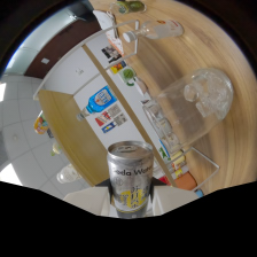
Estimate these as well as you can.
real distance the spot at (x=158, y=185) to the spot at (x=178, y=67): 24 centimeters
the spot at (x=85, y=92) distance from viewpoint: 196 centimeters
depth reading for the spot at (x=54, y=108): 22 centimeters
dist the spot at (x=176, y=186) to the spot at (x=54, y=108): 38 centimeters
